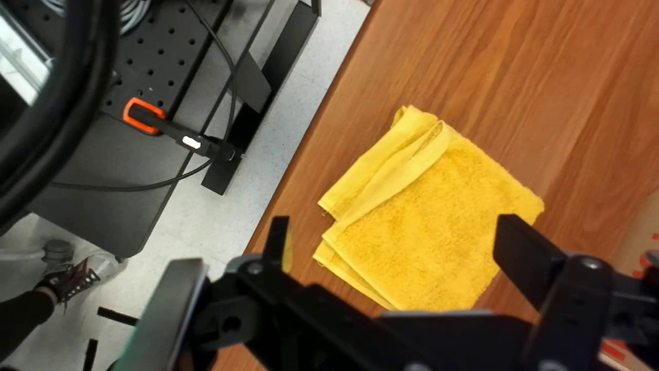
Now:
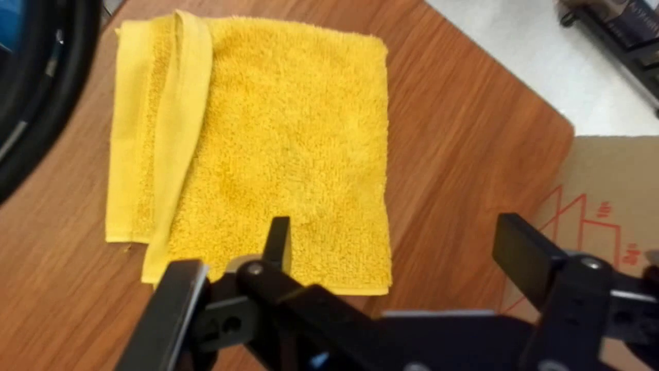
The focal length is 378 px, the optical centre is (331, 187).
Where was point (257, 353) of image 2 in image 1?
on the gripper
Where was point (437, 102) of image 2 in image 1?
[618, 19]
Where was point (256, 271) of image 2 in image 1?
on the gripper
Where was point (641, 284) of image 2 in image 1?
on the gripper
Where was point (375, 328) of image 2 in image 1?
on the gripper
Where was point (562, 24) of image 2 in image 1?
out of view
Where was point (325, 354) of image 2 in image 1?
on the gripper
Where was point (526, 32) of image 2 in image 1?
out of view
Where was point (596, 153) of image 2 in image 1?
out of view
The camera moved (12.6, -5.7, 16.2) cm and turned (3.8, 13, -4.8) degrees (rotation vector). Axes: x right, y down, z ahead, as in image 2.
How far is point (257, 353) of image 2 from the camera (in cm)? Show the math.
Match in image 1: it moves with the camera, so can't triangulate
Estimated depth ≈ 11.1 cm
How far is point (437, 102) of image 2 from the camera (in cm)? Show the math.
Match in image 1: (618, 19)
Lens distortion: small
Corrected for the turn = (618, 19) rotated by (-3.8, -13, 4.8) degrees = (506, 85)
Parallax in x = 506 − 437 = 69 px
Pixels from centre = 506 − 331 = 175 px
Depth = (focal length × move right − pixels from centre × move ahead) / parallax = (378 × 12.6 − 175 × 16.2) / 69 = (4762.8 − 2835) / 69 = 1927.8 / 69 = 27.9 cm
